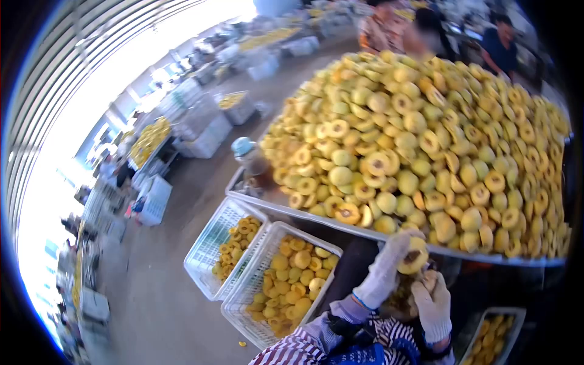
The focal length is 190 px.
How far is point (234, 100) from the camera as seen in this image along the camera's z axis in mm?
2052

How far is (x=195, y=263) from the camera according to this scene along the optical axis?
933 millimetres

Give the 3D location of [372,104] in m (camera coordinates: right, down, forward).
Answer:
(0.271, -0.251, 0.548)

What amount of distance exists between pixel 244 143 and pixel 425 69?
72.7 centimetres

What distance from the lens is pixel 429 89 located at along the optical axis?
1.394ft

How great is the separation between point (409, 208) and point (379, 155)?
18.8 centimetres

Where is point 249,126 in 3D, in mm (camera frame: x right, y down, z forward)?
(-484, -619, 2085)

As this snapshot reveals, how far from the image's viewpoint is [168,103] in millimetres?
1759

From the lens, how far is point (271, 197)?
2.589 feet

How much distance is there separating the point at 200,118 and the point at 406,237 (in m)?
2.138

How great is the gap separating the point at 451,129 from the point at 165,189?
7.754 feet

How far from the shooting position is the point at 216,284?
89.2 centimetres

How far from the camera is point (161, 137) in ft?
6.056

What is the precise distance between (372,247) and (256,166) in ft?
1.614

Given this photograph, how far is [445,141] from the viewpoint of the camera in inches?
16.54

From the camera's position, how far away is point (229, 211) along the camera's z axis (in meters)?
1.094

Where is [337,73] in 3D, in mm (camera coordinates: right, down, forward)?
(191, -436, 668)
